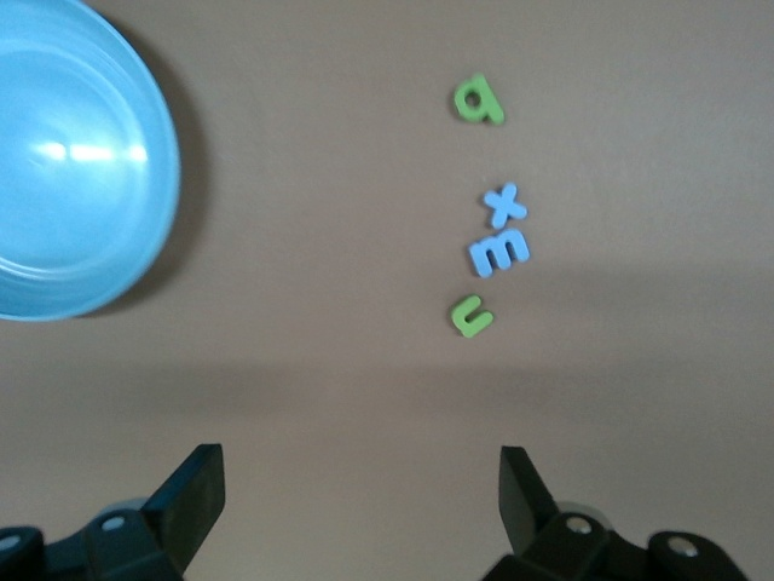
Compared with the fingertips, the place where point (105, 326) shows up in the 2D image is higher.
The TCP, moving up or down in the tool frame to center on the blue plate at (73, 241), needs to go 3 in up.
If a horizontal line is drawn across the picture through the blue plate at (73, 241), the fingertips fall below it.
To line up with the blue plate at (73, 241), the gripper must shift left.
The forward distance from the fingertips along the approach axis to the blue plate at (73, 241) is 6 in.
